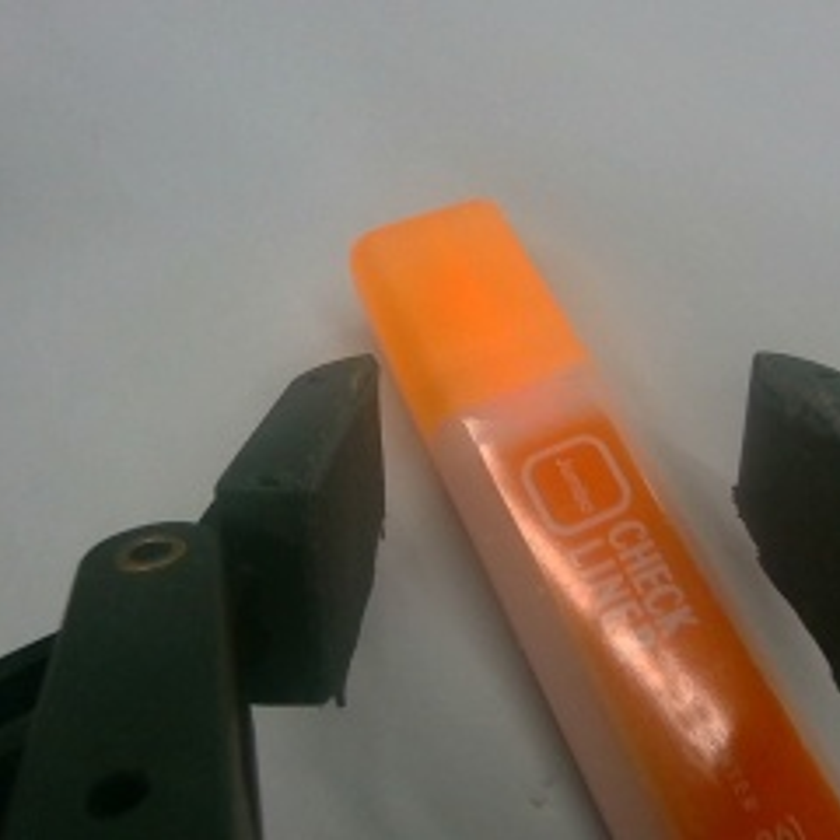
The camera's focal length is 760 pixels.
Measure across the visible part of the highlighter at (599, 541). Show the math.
Real size ≈ 2.4 cm
Edges: (500, 599), (667, 502)
Apparent size = sqrt((667 - 500)^2 + (599 - 502)^2) = 193 px
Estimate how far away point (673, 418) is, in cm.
12.2
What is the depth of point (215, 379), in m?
0.127
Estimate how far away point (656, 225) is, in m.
0.144
